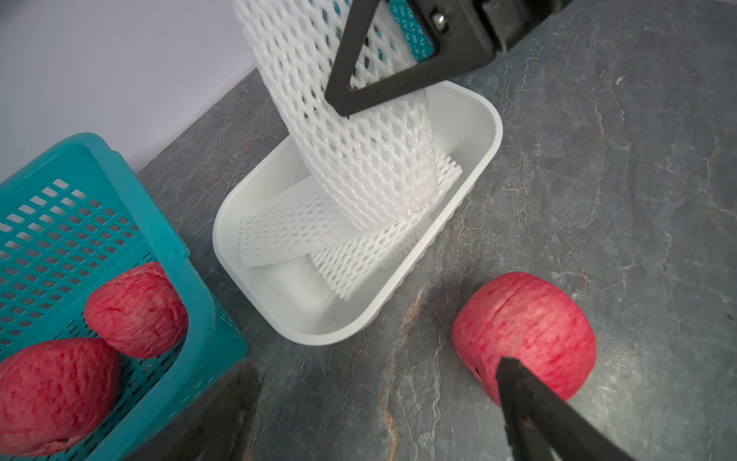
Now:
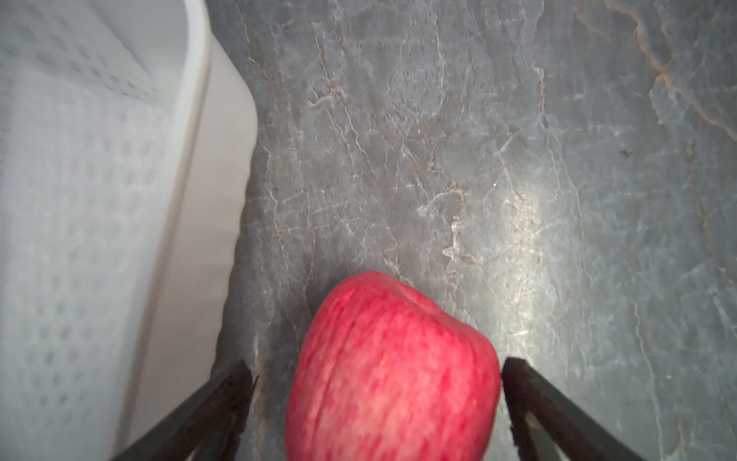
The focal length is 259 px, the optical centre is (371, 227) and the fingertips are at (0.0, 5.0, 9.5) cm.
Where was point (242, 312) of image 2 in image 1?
[420, 271]
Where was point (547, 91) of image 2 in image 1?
[672, 250]
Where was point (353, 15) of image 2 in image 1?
[547, 157]
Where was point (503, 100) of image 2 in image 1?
[635, 240]
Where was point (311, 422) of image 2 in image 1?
[494, 310]
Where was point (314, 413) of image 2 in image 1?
[497, 306]
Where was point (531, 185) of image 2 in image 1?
[642, 300]
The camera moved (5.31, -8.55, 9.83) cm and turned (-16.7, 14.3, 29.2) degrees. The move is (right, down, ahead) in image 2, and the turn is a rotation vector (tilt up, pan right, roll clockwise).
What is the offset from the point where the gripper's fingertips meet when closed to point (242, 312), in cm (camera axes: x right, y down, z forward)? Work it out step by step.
Match in image 1: (420, 271)
Lens distortion: small
Corrected for the turn = (420, 271) rotated by (16.7, -14.3, -29.2) degrees = (353, 185)
Shift in y = 185 - 312 = -127 px
Pixels from centre = 185 - 227 = -42 px
Depth = (focal length · move down - pixels from centre · move ahead) / shift = (259 · (-8.55) - (-42) · 9.83) / (-127) = (-2214.45 - (-412.86)) / (-127) = -1801.59 / (-127) = 14.2 cm
Right of the camera ≈ -7.1 cm
Down from the camera ≈ 4.4 cm
From the fingertips = (right, down, depth) - fingertips = (-7.1, 4.4, 14.2) - (0.0, 5.0, 9.5) = (-7.1, -0.6, 4.7) cm
Would closing now pinch that exact spot? no
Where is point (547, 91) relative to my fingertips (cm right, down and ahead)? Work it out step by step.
Match in image 1: (672, 250)
Lens distortion: small, but non-square pixels can throw off triangulation
Depth ≈ 14.6 cm
Right of the camera ≈ 10.0 cm
Down from the camera ≈ -7.2 cm
From the fingertips = (right, down, depth) - fingertips = (10.0, -7.2, 14.6) - (0.0, 5.0, 9.5) = (10.0, -12.2, 5.1) cm
Would closing now pinch that exact spot? no
